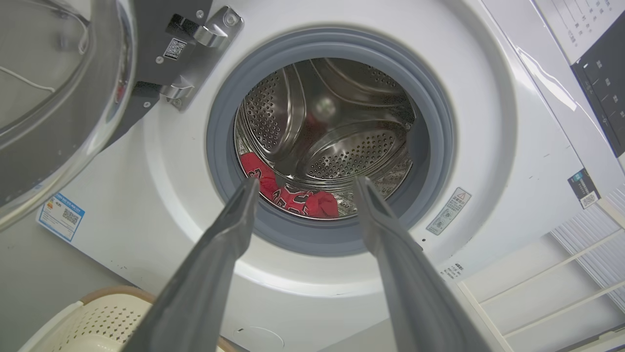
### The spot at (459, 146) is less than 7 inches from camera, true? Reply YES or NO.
NO

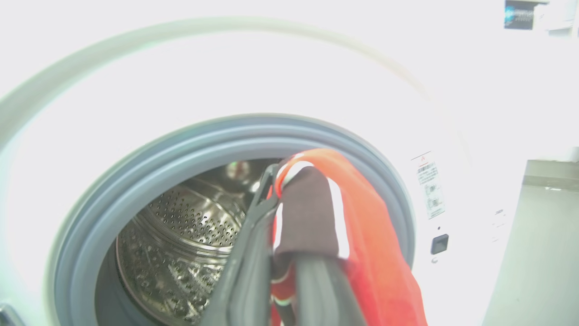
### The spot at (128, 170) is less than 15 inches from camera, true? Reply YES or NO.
YES

